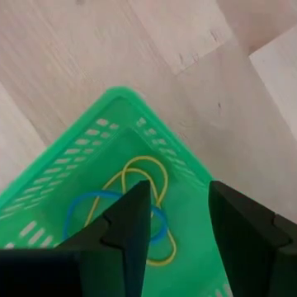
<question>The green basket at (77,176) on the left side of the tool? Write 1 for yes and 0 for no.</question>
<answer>1</answer>
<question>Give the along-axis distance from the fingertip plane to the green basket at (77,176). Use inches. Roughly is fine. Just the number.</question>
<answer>2</answer>
